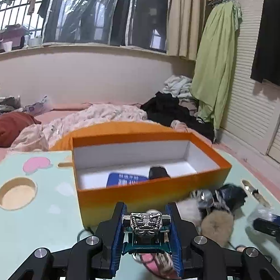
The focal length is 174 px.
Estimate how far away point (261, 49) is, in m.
0.727
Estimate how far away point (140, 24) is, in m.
1.212
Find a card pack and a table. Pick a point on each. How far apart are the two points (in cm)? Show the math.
Card pack: pixel (127, 179), depth ~ 26.7 cm
Table: pixel (4, 236), depth ~ 15.8 cm
Gap in the image plane ~ 17.5 cm
Depth gap = 26.7 - 15.8 = 10.9 cm
Total distance = sqrt(gap in the image plane**2 + depth gap**2) = sqrt(17.5**2 + 10.9**2) = 20.6 cm
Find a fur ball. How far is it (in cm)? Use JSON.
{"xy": [217, 224], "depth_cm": 18.9}
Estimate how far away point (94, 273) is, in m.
0.062
